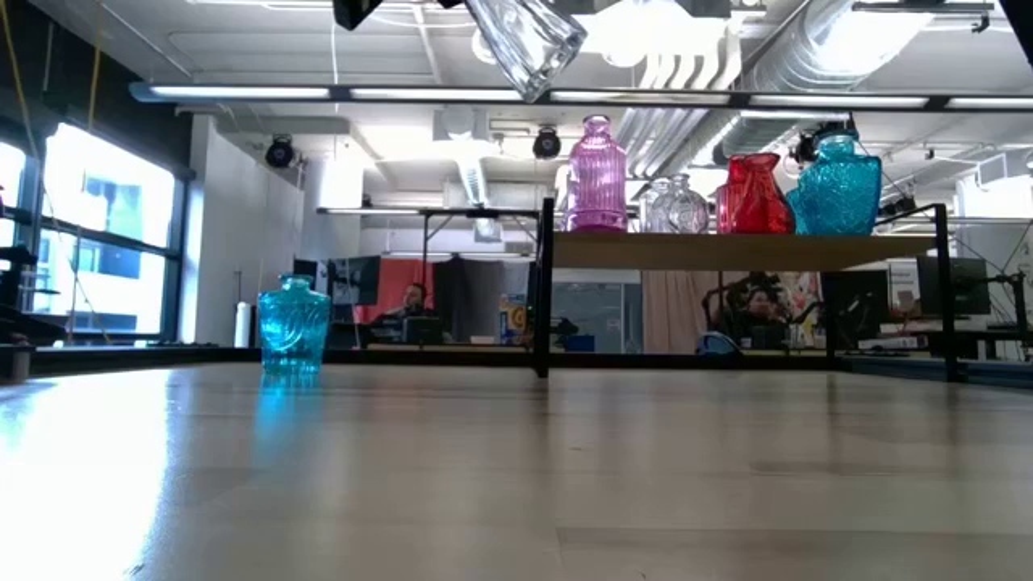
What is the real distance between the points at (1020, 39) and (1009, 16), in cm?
1.9
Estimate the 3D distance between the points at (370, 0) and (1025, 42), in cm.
51.9
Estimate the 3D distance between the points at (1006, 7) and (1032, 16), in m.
0.020
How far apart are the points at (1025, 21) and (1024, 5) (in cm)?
1.1
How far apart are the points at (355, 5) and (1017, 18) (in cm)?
52.0
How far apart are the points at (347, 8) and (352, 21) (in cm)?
1.6
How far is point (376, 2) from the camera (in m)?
0.473
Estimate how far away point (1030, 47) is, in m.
0.386
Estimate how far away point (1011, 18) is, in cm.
39.1
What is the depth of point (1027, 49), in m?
0.389
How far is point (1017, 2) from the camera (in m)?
0.383
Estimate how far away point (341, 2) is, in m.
0.436
